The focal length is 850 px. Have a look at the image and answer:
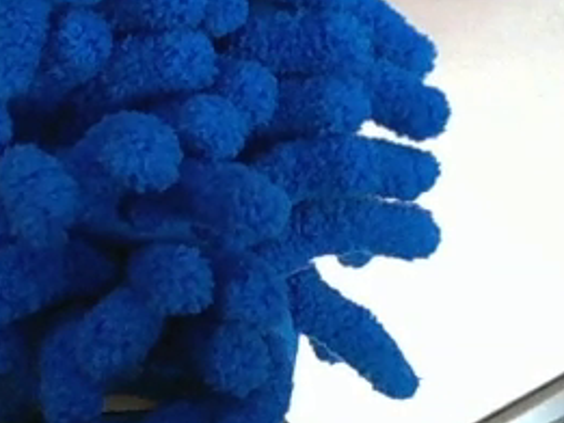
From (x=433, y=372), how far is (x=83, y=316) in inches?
10.57

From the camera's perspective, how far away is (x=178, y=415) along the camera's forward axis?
0.10 meters

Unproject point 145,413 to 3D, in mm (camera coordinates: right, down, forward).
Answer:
(-17, 26, 105)

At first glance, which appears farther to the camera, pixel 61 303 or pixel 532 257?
pixel 532 257

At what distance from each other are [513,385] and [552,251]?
58 mm

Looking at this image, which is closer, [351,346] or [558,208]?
[351,346]

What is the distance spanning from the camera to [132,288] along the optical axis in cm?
10.1

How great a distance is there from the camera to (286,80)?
0.11m

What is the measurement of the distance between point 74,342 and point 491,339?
28.5cm

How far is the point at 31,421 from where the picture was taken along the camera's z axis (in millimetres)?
105

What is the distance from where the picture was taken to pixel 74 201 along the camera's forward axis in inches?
3.88

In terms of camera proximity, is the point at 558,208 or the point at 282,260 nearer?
the point at 282,260

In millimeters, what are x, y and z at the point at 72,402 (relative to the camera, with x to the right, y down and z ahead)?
(-26, 24, 102)

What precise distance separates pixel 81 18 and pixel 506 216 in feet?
0.96

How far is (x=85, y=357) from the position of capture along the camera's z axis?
0.324 ft

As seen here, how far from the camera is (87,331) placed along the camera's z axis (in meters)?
0.10

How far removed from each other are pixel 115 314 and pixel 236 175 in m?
0.02

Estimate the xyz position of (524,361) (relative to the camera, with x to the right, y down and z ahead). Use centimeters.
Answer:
(9.8, 6.2, 36.4)

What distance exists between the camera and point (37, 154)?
0.10m

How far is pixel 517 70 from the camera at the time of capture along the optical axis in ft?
1.25

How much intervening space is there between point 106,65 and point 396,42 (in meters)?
0.04
